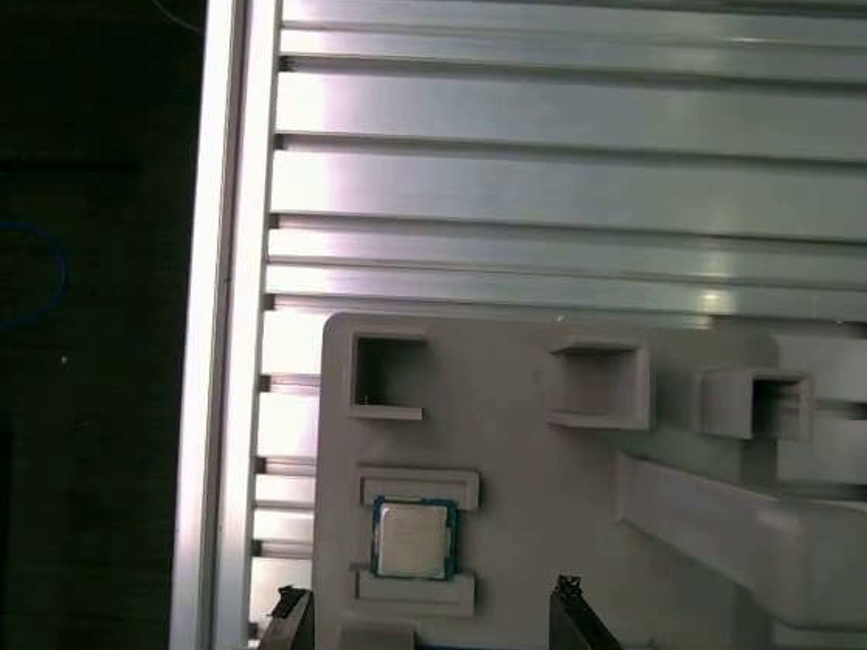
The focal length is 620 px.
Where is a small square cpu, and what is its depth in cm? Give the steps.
Pixel: (413, 528)
Edges: (373, 536), (455, 539)
Span in pixels = √((455 − 373)² + (539 − 536)²) = 82 px
Actual span ≈ 3.7 cm
Depth = focal length × actual span / span in pixels = 620 × 3.7 / 82 = 28.0 cm
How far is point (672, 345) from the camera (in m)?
0.29
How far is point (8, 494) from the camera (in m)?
1.15
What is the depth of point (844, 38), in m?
0.30
